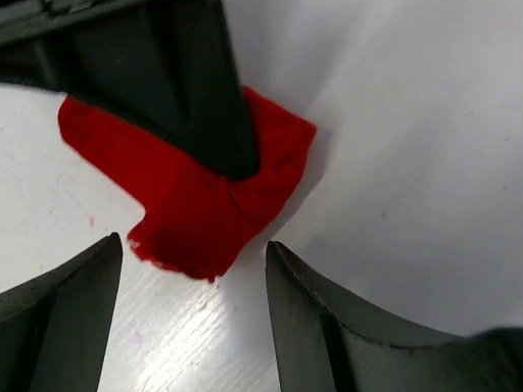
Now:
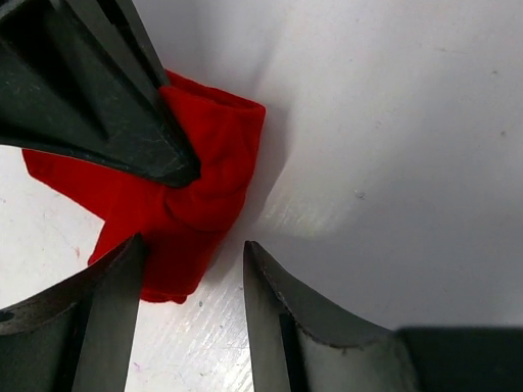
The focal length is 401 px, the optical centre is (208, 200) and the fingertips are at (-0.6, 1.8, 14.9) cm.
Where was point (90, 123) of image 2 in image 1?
[180, 105]
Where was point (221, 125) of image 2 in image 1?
[290, 133]
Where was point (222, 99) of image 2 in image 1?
[282, 111]
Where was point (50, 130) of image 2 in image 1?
[136, 102]
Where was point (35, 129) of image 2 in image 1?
[121, 98]
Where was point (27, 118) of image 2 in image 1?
[117, 87]
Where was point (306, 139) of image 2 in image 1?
[345, 159]
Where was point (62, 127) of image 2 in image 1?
[149, 102]
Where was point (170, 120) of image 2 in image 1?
[250, 119]
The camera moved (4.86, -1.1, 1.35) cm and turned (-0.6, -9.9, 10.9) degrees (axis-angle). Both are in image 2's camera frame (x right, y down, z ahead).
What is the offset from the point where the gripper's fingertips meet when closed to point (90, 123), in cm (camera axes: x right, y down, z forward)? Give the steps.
In image 1: (180, 105)
Lens distortion: small
Corrected for the turn = (180, 105) rotated by (0.6, 9.9, -10.9) degrees = (231, 101)
Shift in x = 231 - 90 = 141 px
Pixels from centre = 231 - 208 = 23 px
Depth = (focal length · move right - pixels from centre · move ahead) / shift = (401 · 4.86 - 23 · 1.35) / 141 = (1948.86 - 31.05) / 141 = 1917.81 / 141 = 13.6 cm
Right of the camera = (x - centre x) · depth / focal length = (90 - 208) · 13.6 / 401 = -4.0 cm
Down from the camera = (y - centre y) · depth / focal length = (123 - 200) · 13.6 / 401 = -2.6 cm
Offset = (right, down, depth) - fingertips = (-4.0, -2.6, 13.6) - (-0.6, 1.8, 14.9) = (-3.4, -4.4, -1.3) cm
Between the fingers? no
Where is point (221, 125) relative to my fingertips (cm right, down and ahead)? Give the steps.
In image 1: (290, 133)
Lens distortion: small
Corrected for the turn = (290, 133) rotated by (0.6, 9.9, -10.9) degrees = (350, 103)
Shift in x = 350 - 221 = 129 px
Pixels from centre = 350 - 208 = 142 px
Depth = (focal length · move right - pixels from centre · move ahead) / shift = (401 · 4.86 - 142 · 1.35) / 129 = (1948.86 - 191.7) / 129 = 1757.16 / 129 = 13.6 cm
Right of the camera = (x - centre x) · depth / focal length = (221 - 208) · 13.6 / 401 = 0.4 cm
Down from the camera = (y - centre y) · depth / focal length = (125 - 200) · 13.6 / 401 = -2.5 cm
Offset = (right, down, depth) - fingertips = (0.4, -2.5, 13.6) - (-0.6, 1.8, 14.9) = (1.0, -4.3, -1.3) cm
Between the fingers? no
